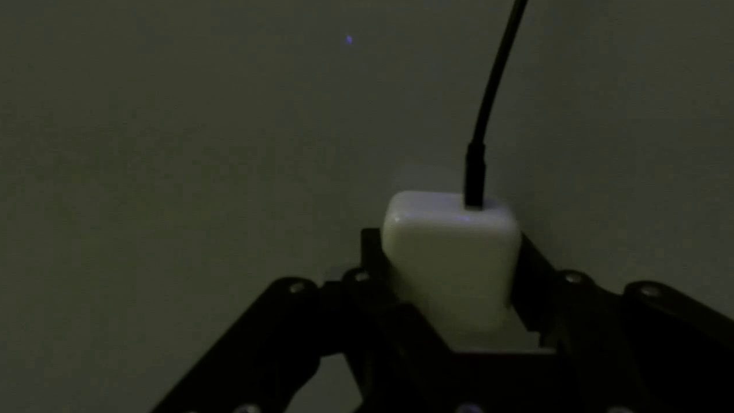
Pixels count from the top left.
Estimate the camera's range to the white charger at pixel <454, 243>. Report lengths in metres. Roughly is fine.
0.14 metres.
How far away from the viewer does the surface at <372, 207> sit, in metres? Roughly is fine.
It's roughly 0.18 metres from the lens.
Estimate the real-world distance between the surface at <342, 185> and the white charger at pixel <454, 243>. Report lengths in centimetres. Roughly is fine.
Somewhere around 6 centimetres.
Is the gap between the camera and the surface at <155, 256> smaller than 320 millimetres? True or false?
True.
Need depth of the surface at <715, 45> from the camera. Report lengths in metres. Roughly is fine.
That's 0.15 metres.
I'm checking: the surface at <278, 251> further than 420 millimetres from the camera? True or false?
False.
